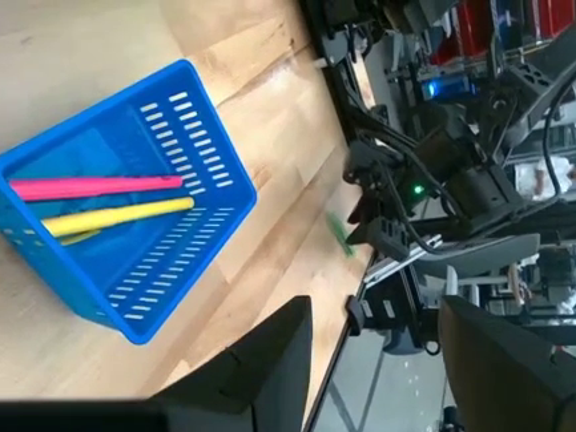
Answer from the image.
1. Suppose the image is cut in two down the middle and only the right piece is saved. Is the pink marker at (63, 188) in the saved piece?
no
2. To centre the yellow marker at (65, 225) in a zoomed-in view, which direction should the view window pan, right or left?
left
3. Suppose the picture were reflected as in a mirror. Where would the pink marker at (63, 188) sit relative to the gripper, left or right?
right
